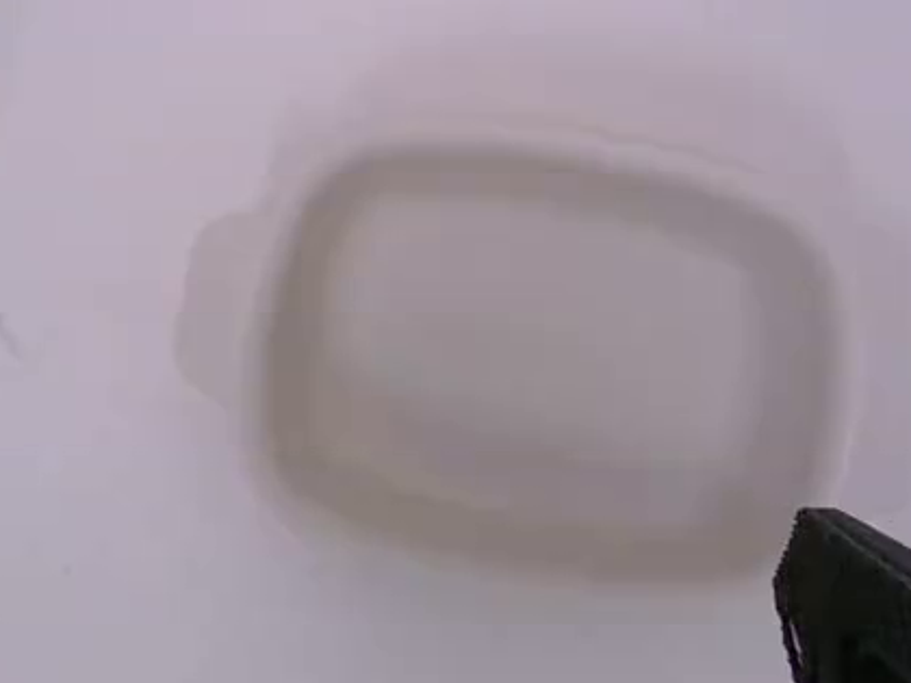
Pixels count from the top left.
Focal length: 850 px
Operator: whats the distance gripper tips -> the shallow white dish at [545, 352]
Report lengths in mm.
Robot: 223
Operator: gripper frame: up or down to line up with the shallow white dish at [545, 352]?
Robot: down
